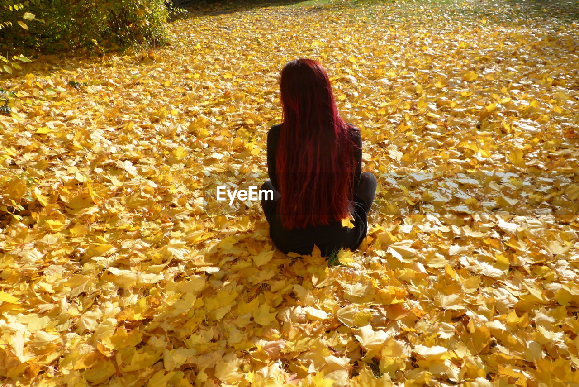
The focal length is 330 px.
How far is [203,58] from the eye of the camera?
5836mm

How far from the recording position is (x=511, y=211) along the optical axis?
90.4 inches

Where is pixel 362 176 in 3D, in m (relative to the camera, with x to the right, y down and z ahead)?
(0.47, -0.11, 2.14)

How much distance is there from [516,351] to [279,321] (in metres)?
1.08

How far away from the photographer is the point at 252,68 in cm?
538

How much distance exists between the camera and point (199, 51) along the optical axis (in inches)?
247

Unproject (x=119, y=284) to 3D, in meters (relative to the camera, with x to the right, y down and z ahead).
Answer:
(-0.94, 0.50, 1.84)

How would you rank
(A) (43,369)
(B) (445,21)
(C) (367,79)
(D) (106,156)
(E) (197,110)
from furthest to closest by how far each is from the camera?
(B) (445,21) → (C) (367,79) → (E) (197,110) → (D) (106,156) → (A) (43,369)

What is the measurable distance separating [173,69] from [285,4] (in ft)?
27.4

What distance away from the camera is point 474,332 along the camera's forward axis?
5.03ft

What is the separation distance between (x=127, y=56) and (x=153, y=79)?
1.34 metres

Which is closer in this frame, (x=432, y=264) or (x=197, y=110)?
(x=432, y=264)

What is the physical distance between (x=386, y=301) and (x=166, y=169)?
2047 mm

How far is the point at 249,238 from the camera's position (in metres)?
2.25

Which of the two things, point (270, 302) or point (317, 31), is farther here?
point (317, 31)

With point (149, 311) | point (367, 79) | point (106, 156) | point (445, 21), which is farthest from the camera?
point (445, 21)

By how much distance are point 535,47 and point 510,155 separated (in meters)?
3.82

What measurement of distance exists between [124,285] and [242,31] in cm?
748

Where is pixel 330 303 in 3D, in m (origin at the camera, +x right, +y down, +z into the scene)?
(0.21, 0.57, 1.73)

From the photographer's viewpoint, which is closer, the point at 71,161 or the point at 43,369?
the point at 43,369

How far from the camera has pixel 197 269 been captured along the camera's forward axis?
6.49ft

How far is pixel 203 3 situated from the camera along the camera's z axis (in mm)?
12195

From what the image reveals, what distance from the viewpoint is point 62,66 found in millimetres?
4938
